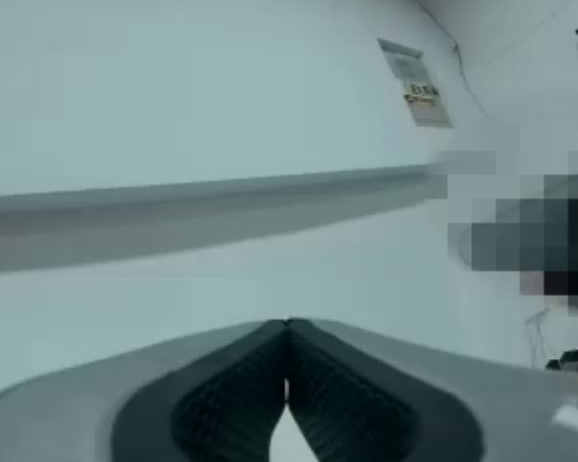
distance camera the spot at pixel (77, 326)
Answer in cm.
Maybe 69.6 cm.
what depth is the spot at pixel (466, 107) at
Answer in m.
I'd estimate 1.660 m.
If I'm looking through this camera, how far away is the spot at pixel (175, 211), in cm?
88.4 cm from the camera.
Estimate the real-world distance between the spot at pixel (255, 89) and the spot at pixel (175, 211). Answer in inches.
I'd say 18.5 in.
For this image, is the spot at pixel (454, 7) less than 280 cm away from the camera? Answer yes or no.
Yes
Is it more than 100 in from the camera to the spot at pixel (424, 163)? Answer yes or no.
No
